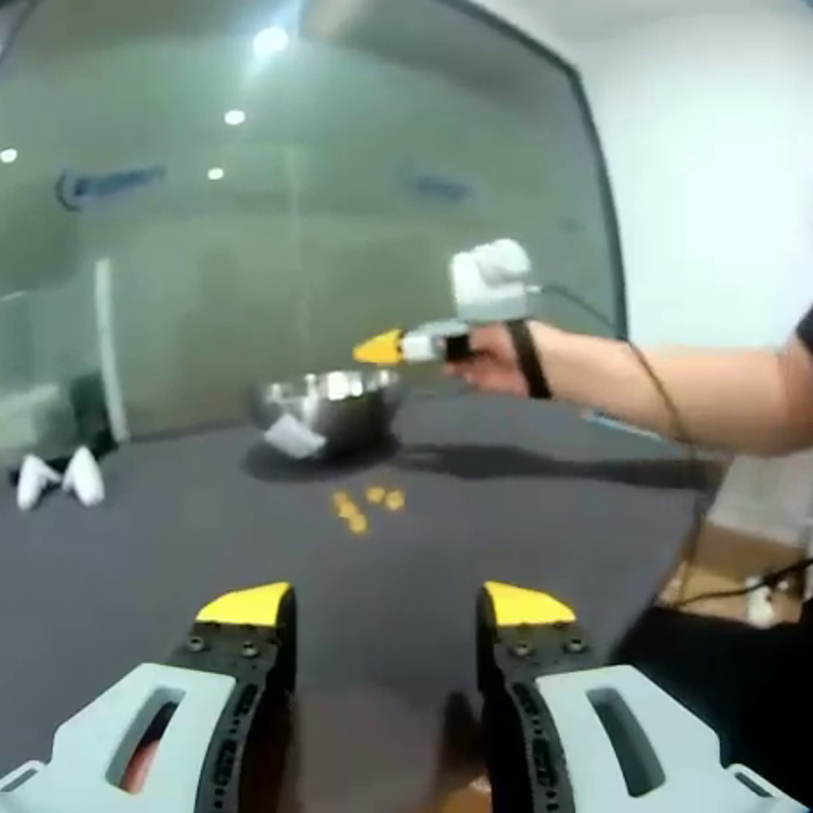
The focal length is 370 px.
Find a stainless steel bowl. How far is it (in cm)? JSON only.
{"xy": [347, 405], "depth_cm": 38.7}
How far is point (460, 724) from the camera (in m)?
0.115
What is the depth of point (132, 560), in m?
0.238
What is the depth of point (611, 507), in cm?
27.1
